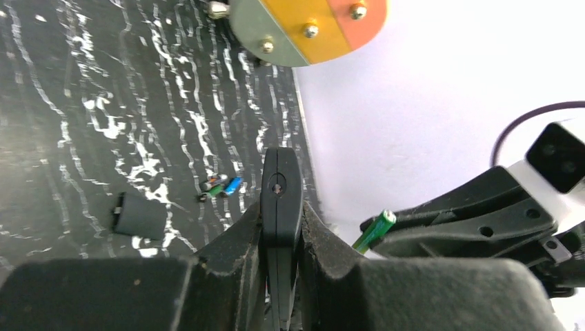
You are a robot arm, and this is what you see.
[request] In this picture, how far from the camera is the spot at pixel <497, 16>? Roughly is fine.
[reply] 61 cm
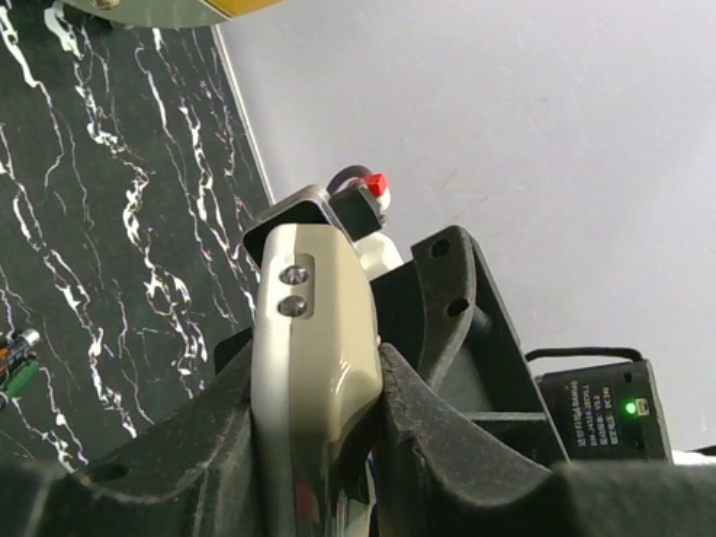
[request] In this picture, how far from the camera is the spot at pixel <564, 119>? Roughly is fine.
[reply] 67 cm
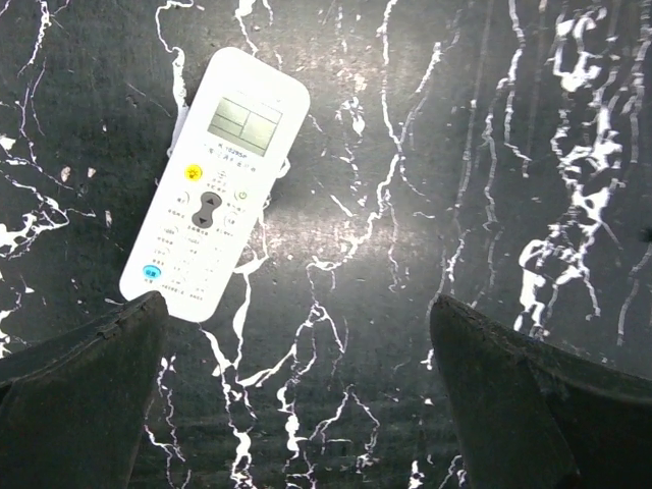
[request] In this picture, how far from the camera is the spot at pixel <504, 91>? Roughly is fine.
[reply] 26 cm
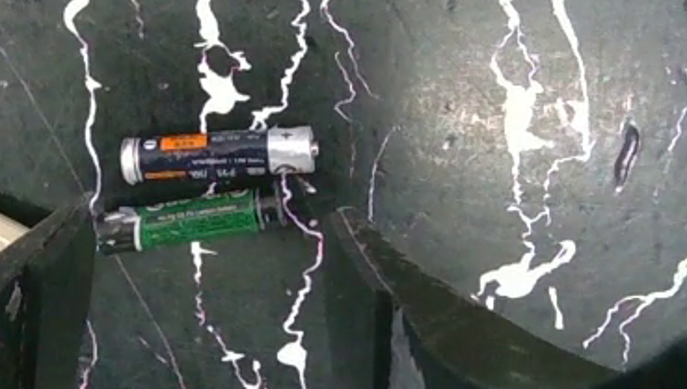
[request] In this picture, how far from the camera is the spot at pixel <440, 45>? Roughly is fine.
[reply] 17 cm
